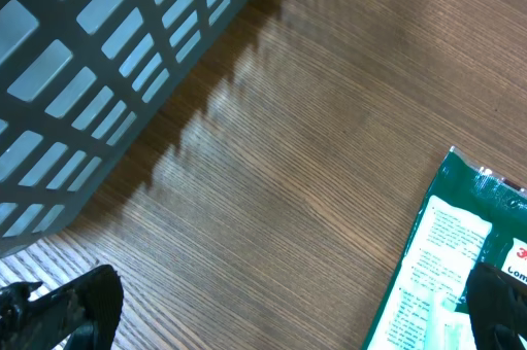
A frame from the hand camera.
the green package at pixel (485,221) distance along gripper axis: 14.7 centimeters.
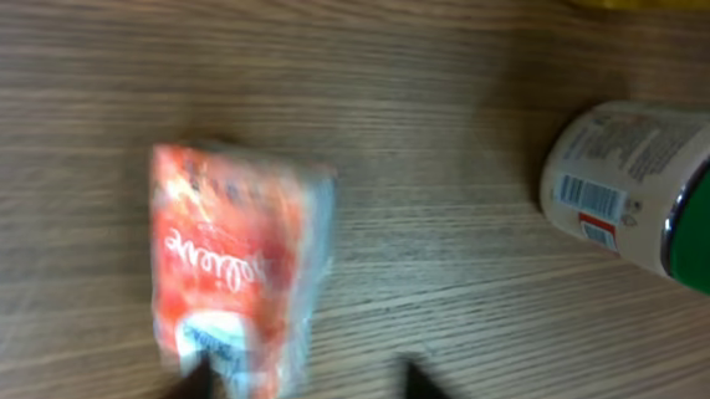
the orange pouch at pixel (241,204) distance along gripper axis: 1.3 centimeters.
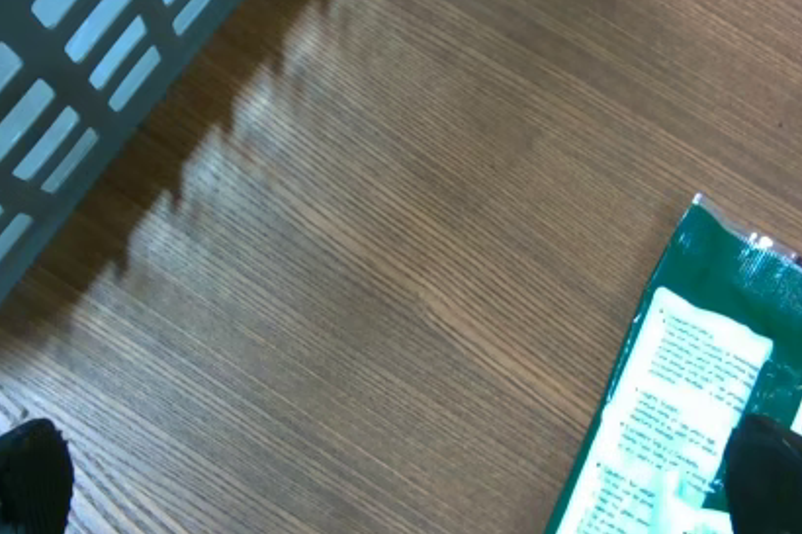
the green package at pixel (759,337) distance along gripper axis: 14.7 centimeters.
